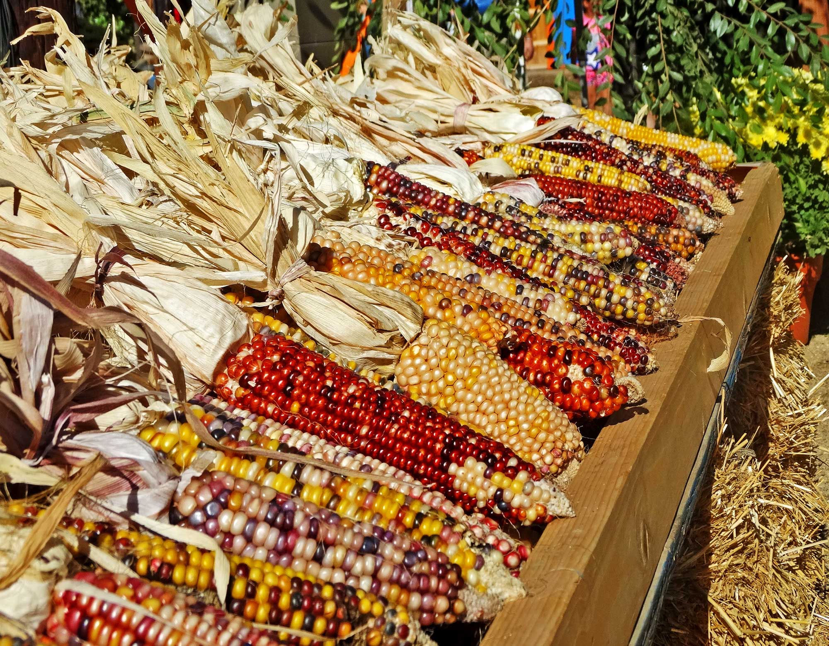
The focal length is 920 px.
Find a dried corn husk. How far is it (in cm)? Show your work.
Position in the image: (179, 312)
Endpoints: (117, 271), (229, 347)
Span in pixels = sqrt((229 - 117)^2 + (347 - 271)^2) = 135 px
Actual span ≈ 7.9 cm
Depth = focal length * actual span / span in pixels = 920 * 7.9 / 135 = 53.8 cm
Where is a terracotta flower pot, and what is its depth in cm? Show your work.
Position in the image: (805, 292)
Endpoints: (801, 342), (810, 258)
Span in pixels = sqrt((810 - 801)^2 + (342 - 258)^2) = 84 px
Actual span ≈ 9.4 cm
Depth = focal length * actual span / span in pixels = 920 * 9.4 / 84 = 103.0 cm
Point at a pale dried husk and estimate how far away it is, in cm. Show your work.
Position in the image: (448, 84)
Endpoints: (372, 54), (573, 114)
Span in pixels = sqrt((573 - 372)^2 + (114 - 54)^2) = 210 px
Actual span ≈ 19.7 cm
Depth = focal length * actual span / span in pixels = 920 * 19.7 / 210 = 86.3 cm
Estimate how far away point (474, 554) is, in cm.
48.3
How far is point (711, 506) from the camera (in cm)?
72.8
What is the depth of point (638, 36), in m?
1.004
